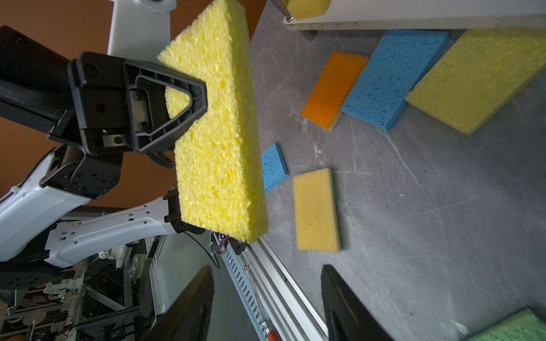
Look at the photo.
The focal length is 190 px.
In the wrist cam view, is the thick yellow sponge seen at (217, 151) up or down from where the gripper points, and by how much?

42 mm up

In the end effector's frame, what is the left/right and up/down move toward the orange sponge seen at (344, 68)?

130 mm right, then 80 mm up

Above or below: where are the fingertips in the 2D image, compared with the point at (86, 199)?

below

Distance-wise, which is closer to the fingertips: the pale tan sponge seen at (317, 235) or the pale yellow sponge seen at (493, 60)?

the pale tan sponge

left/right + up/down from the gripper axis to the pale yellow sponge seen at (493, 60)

235 mm right, then 89 mm up

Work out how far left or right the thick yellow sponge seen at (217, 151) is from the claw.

29 mm left

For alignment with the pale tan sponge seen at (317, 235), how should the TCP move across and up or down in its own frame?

79 mm right, then 132 mm down

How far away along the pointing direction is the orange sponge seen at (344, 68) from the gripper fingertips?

roughly 281 mm

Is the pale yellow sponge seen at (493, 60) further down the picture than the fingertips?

no

